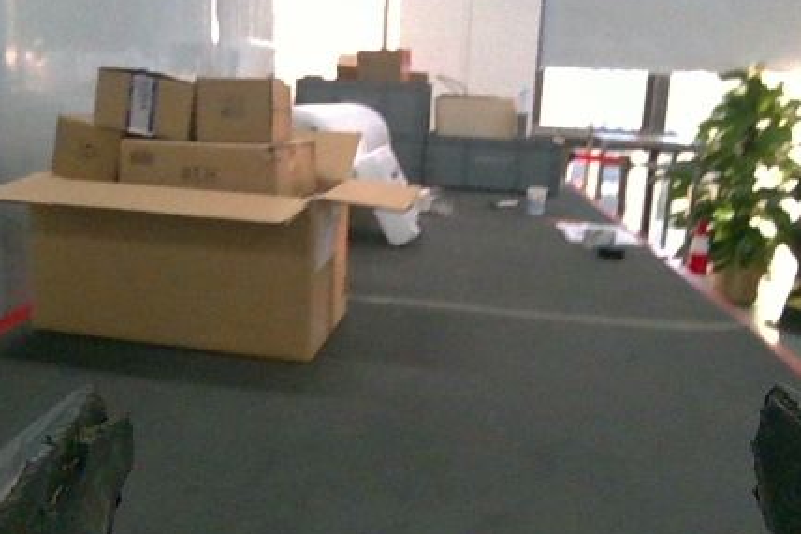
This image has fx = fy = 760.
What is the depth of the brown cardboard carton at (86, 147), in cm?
122.3
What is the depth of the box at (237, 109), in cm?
118.8
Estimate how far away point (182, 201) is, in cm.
105.4
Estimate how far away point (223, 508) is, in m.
0.740
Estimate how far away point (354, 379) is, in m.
1.081
